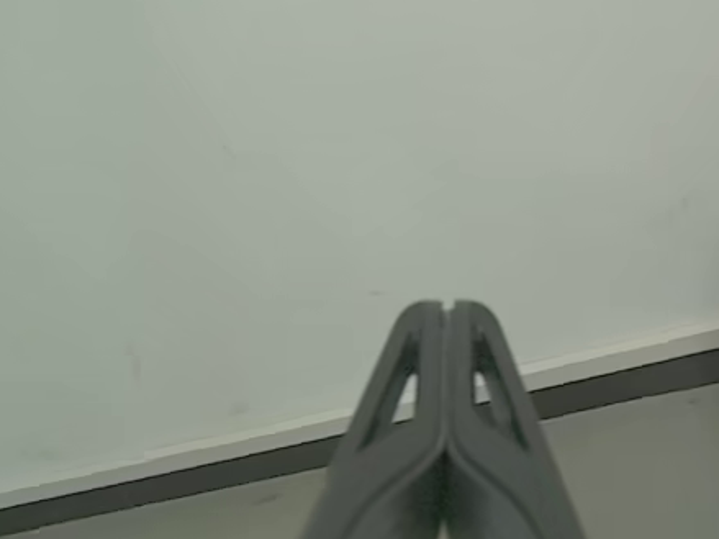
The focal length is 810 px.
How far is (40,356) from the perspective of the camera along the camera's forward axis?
2.897ft

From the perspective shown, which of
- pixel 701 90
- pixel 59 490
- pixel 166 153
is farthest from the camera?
pixel 59 490

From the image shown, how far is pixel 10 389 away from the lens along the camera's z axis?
0.915 meters

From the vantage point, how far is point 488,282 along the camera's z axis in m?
0.748

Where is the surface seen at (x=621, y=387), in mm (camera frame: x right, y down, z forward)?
(259, 118, 778)

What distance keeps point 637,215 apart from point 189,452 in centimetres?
54.6

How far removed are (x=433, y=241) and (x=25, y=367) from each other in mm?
465

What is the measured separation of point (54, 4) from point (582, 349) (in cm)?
55.6

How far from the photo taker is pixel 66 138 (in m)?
0.747

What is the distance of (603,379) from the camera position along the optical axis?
0.777 meters

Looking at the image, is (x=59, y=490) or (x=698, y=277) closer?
(x=698, y=277)

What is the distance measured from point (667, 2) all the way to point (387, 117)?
24.2 centimetres

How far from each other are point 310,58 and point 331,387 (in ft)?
1.122

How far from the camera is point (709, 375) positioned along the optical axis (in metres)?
0.754

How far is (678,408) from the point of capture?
2.477 ft

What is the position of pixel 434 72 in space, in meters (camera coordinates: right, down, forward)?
(0.061, -0.161, 0.658)

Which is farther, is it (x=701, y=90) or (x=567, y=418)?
(x=567, y=418)

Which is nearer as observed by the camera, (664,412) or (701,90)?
(701,90)

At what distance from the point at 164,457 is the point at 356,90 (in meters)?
0.484

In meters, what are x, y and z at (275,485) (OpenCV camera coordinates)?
(-0.092, 0.238, 0.902)

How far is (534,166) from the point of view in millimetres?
683

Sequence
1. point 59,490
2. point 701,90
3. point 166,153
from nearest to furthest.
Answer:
point 701,90 → point 166,153 → point 59,490

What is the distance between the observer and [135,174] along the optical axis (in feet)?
2.475
